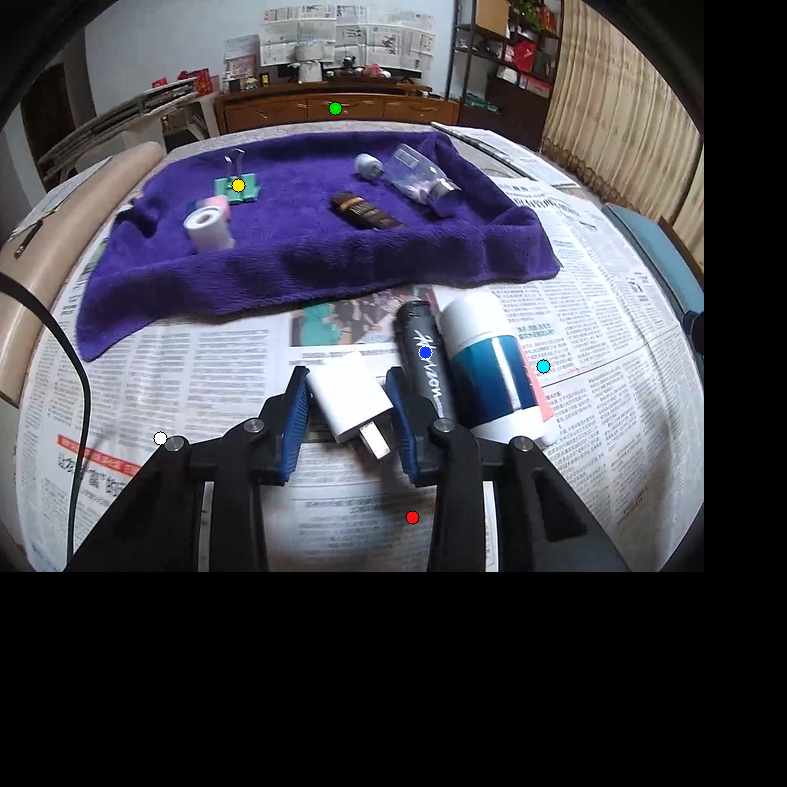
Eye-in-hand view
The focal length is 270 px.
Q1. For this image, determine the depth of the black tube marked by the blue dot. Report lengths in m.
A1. 0.127

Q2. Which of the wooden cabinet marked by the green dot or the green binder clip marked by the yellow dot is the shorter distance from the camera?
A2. green binder clip

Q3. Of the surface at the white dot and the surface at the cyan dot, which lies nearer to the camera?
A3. surface at the white dot

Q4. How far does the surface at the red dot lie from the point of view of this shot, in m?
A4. 0.088

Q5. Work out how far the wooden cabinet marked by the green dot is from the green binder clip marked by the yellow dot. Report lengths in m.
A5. 1.875

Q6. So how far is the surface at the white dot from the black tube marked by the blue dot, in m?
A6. 0.145

